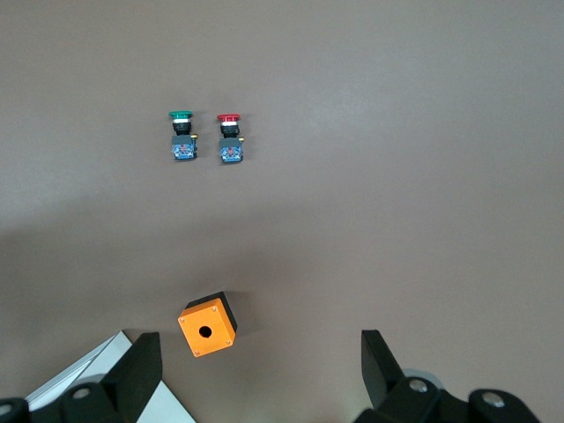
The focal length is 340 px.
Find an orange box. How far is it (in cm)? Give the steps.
Position in the image: (208, 325)
Edges: (199, 300), (217, 350)
Apparent size = sqrt((217 - 199)^2 + (350 - 300)^2) = 53 px
True size: about 9.4 cm
Distance from the camera = focal length * true size / apparent size = 340 * 9.4 / 53 = 60.3 cm
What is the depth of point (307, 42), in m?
0.557
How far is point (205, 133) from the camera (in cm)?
58.6
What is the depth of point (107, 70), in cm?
56.8
